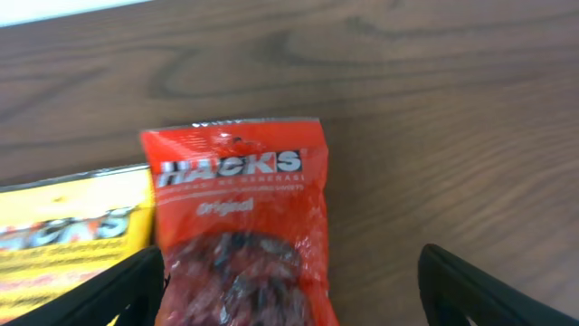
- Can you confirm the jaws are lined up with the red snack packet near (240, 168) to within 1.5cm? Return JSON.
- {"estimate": false}
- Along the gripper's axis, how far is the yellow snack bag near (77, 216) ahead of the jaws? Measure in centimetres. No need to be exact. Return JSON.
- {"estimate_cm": 7}
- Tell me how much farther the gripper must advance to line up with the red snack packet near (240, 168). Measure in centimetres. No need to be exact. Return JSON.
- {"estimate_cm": 9}
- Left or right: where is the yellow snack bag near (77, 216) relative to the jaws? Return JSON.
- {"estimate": "left"}
